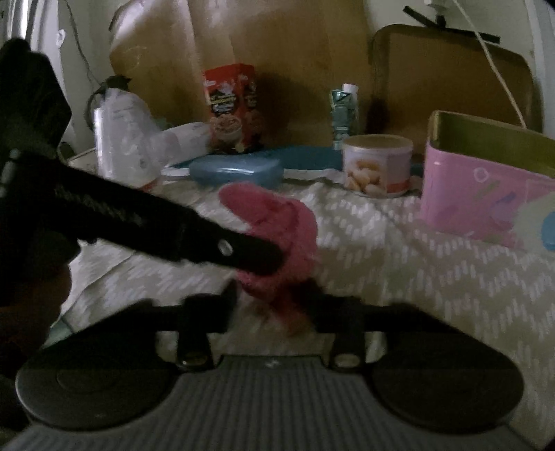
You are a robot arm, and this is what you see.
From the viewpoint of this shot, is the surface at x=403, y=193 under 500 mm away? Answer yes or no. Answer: yes
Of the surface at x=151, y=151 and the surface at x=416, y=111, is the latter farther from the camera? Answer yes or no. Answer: yes
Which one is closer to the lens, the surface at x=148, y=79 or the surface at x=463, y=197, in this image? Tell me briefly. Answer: The surface at x=463, y=197, I think.
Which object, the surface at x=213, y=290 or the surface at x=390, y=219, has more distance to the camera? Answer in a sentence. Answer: The surface at x=390, y=219 sits farther back.
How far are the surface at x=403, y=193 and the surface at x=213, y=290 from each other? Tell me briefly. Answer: roughly 210 mm
